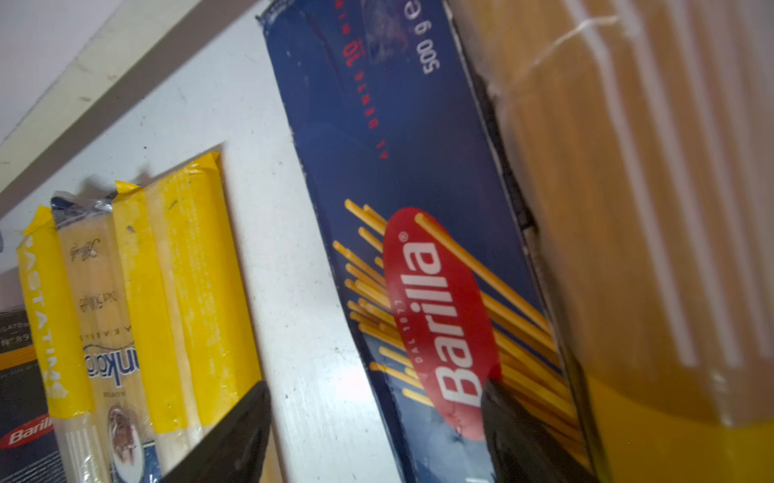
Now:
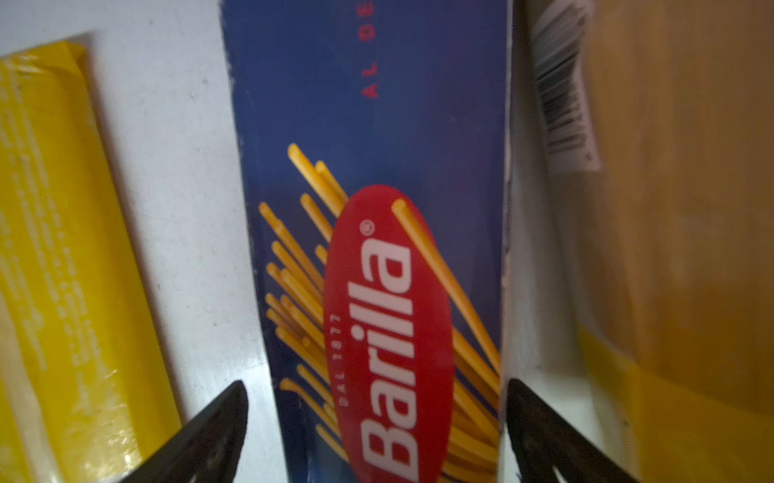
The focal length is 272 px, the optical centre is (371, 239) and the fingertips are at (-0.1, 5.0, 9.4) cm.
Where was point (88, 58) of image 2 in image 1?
[220, 158]
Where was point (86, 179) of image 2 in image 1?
[217, 230]
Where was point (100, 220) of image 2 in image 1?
[223, 254]
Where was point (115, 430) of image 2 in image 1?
[228, 392]
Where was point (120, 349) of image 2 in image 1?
[231, 337]
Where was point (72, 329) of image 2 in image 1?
[207, 322]
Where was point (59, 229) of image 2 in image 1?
[203, 260]
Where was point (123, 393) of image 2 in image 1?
[232, 367]
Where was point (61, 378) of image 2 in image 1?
[201, 353]
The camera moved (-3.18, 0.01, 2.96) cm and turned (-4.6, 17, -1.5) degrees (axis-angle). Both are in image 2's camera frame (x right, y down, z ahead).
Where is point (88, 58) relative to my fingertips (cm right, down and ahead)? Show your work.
Same point in image 1: (220, 158)
Lens distortion: small
Corrected for the turn = (220, 158) rotated by (4.6, -17, 1.5) degrees = (84, 102)
Parallax in y = 102 - 58 = 44 px
Pixels from centre = 102 - 239 = -137 px
Depth = (focal length × move down - pixels from centre × move ahead) / parallax = (272 × 0.01 - (-137) × 2.96) / 44 = (2.72 - (-405.52)) / 44 = 408.24 / 44 = 9.3 cm
Right of the camera ≈ -9.7 cm
Down from the camera ≈ -5.9 cm
Offset = (right, down, depth) - fingertips = (-9.7, -5.9, 9.3) - (-0.1, 5.0, 9.4) = (-9.6, -10.9, -0.1) cm
If I closed now, would that point be between the fingertips? no
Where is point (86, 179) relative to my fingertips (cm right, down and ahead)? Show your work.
Same point in image 1: (217, 230)
Lens distortion: small, but non-square pixels can throw off triangulation
Estimated depth ≈ 9.7 cm
Right of the camera = (x - centre x) × depth / focal length = (86 - 371) × 9.7 / 272 = -10.2 cm
Down from the camera = (y - centre y) × depth / focal length = (179 - 239) × 9.7 / 272 = -2.1 cm
Offset = (right, down, depth) - fingertips = (-10.2, -2.1, 9.7) - (-0.1, 5.0, 9.4) = (-10.1, -7.1, 0.3) cm
If I closed now, would that point be between the fingertips? no
